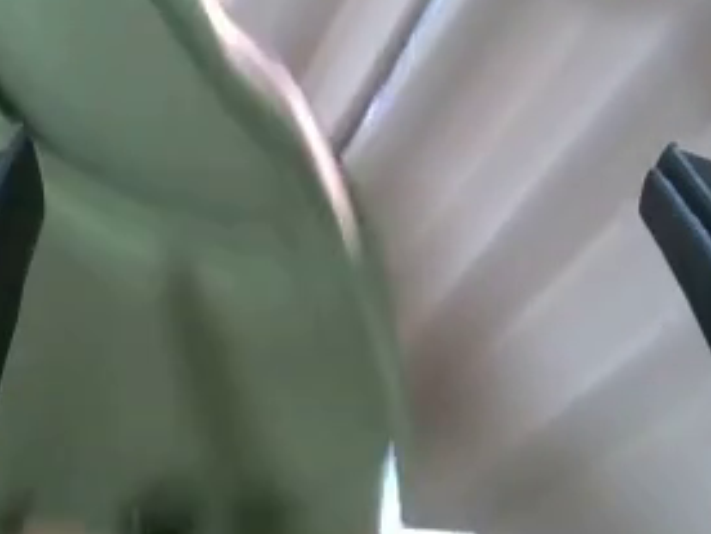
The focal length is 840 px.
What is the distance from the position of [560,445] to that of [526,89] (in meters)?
0.422

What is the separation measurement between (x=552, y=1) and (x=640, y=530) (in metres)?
0.592

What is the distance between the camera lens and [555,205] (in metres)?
0.795

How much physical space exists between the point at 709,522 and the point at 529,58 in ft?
1.683

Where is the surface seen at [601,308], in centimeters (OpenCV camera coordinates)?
(23.5, 3.8, 83.0)

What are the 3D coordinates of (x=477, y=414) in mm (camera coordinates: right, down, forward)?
(144, 173, 1024)

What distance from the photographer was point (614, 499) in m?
0.957

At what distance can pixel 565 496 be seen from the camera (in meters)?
1.005

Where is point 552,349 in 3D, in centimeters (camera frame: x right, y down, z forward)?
(20.3, 8.4, 89.4)

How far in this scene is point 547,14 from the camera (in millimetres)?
693

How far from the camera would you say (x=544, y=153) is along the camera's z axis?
0.771 m

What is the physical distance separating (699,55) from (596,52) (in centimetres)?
7.9

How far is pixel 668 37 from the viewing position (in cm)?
64.8

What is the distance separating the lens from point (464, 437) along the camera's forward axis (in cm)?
106.0

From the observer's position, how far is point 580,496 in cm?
98.6

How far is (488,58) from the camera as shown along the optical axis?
0.751m

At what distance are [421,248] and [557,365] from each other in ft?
0.614
